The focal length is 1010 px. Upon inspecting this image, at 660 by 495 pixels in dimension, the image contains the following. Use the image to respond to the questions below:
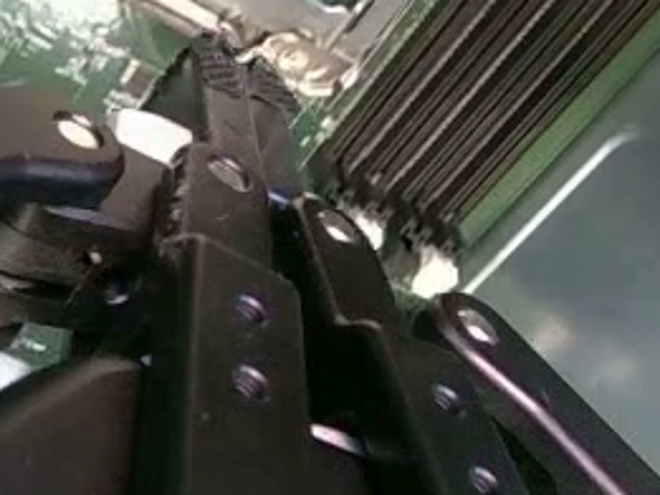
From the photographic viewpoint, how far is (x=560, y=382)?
0.408 ft

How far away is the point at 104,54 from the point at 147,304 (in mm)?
118

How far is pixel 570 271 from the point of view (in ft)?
0.718

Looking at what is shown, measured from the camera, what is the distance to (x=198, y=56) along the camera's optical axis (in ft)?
0.517

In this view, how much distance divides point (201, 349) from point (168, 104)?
8.1cm

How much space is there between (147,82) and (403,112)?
0.054m

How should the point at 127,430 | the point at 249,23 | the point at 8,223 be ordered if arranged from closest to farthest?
the point at 127,430 < the point at 8,223 < the point at 249,23

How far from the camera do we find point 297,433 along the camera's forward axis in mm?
82

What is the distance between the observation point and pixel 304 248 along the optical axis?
4.85 inches

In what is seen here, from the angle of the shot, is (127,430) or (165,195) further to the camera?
(165,195)

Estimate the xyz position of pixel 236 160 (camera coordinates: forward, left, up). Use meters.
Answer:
(0.131, 0.012, 0.011)

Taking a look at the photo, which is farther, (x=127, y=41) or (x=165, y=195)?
(x=127, y=41)

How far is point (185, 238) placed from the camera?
0.101 meters

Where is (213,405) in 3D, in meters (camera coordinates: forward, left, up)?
(0.079, 0.009, -0.012)

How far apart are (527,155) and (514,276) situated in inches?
1.06

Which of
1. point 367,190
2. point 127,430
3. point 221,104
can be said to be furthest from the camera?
point 367,190

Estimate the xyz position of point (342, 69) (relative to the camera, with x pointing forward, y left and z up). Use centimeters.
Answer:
(20.8, -0.2, 3.7)

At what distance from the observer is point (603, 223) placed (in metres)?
0.217

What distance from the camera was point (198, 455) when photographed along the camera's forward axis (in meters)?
0.072

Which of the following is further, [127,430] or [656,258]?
[656,258]

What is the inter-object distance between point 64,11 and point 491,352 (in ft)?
0.383

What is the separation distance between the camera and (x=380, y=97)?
0.215 meters

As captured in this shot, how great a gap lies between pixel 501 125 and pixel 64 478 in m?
0.166
